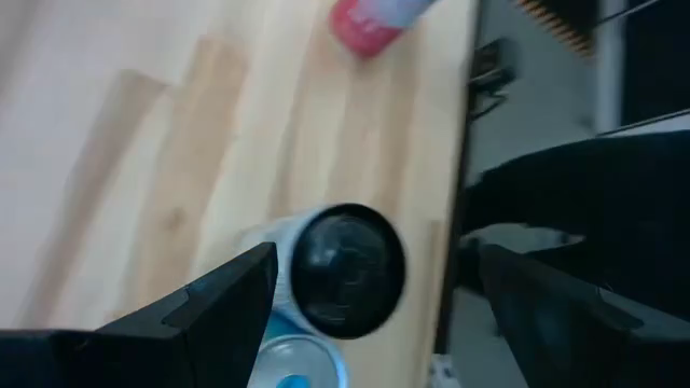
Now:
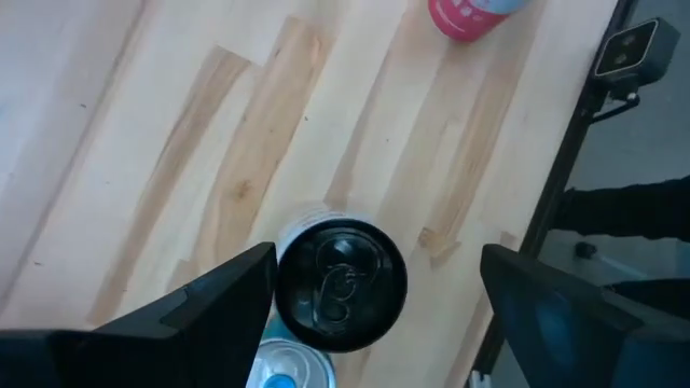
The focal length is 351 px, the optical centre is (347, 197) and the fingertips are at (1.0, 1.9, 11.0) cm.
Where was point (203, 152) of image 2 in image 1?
[123, 182]
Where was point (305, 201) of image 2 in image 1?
[246, 222]
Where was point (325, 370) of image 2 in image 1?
[332, 362]
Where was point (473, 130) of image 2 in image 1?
[389, 137]
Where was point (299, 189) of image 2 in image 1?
[237, 212]
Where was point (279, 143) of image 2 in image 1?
[210, 165]
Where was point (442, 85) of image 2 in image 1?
[354, 99]
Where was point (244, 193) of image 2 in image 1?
[177, 222]
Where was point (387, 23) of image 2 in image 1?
[298, 43]
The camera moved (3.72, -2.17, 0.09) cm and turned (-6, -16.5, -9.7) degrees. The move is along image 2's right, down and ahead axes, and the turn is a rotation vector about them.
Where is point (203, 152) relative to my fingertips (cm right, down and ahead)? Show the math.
In image 1: (123, 182)
Lens distortion: small
Without the rotation = (123, 182) rotated by (6, 16.5, 9.7) degrees = (251, 123)
Disparity in x = 251 - 203 = 48 px
Pixels from centre = 251 - 347 = -96 px
Depth = (focal length * move right - pixels from centre * move ahead) / disparity = (351 * 3.72 - (-96) * 0.09) / 48 = (1305.72 - (-8.64)) / 48 = 1314.36 / 48 = 27.4 cm
Right of the camera = (x - centre x) * depth / focal length = (203 - 347) * 27.4 / 351 = -11.2 cm
Down from the camera = (y - centre y) * depth / focal length = (152 - 197) * 27.4 / 351 = -3.5 cm
From the fingertips = (right, down, depth) - fingertips = (-11.2, -3.5, 27.4) - (1.0, 1.9, 11.0) = (-12.2, -5.4, 16.4) cm
If I closed now, would that point be between the fingertips? no
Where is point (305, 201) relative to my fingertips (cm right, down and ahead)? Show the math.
In image 1: (246, 222)
Lens distortion: small
Without the rotation = (246, 222) rotated by (6, 16.5, 9.7) degrees = (350, 177)
Disparity in x = 350 - 305 = 45 px
Pixels from centre = 350 - 347 = 3 px
Depth = (focal length * move right - pixels from centre * move ahead) / disparity = (351 * 3.72 - 3 * 0.09) / 45 = (1305.72 - 0.27) / 45 = 1305.45 / 45 = 29.0 cm
Right of the camera = (x - centre x) * depth / focal length = (305 - 347) * 29.0 / 351 = -3.5 cm
Down from the camera = (y - centre y) * depth / focal length = (201 - 197) * 29.0 / 351 = 0.3 cm
From the fingertips = (right, down, depth) - fingertips = (-3.5, 0.3, 29.0) - (1.0, 1.9, 11.0) = (-4.5, -1.6, 18.0) cm
If I closed now, would that point be between the fingertips? no
